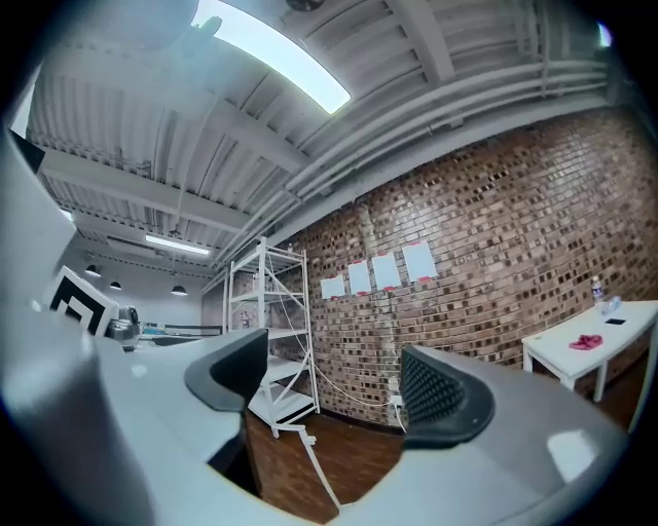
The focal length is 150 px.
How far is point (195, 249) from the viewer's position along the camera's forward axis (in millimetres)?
2348

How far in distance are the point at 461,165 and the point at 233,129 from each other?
80.59 inches

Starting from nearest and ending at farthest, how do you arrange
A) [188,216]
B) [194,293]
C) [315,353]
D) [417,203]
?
[417,203]
[315,353]
[188,216]
[194,293]

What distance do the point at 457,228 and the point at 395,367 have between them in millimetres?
1204

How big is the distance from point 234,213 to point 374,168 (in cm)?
233.0

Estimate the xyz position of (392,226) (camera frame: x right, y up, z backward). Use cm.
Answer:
(57.2, 28.4, -135.2)

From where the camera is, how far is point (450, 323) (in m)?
0.897

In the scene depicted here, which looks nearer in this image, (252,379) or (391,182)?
(252,379)

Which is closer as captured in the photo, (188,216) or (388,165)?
(388,165)

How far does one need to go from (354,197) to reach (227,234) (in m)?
2.969

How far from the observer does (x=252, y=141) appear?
118.1cm

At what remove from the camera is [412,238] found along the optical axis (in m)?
1.211

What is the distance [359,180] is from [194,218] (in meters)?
2.455

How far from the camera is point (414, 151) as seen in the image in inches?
51.60

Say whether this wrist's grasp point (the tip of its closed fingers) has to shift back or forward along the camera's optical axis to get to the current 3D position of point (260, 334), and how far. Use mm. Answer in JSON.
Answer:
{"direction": "back", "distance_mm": 29}

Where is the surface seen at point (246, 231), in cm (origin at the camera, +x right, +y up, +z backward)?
(-148.3, 46.0, -255.4)

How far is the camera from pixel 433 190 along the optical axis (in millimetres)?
1156

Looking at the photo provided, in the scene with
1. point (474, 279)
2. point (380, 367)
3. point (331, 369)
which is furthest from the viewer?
point (331, 369)

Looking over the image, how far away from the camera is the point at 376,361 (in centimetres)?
116.2

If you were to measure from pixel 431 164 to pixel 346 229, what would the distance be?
1.079 meters

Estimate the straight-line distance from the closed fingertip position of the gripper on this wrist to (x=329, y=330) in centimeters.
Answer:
159.8

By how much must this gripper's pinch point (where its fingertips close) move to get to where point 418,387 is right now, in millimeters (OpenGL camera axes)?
(51, -11, 49)

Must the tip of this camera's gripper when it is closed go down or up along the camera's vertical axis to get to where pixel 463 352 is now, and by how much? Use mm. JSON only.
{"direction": "down", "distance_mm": 616}

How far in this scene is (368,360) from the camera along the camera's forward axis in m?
1.208

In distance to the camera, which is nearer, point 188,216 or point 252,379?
point 252,379

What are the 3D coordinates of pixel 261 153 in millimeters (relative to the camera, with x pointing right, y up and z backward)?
(-684, 1048, -1323)

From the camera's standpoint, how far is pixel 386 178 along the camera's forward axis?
4.853 feet
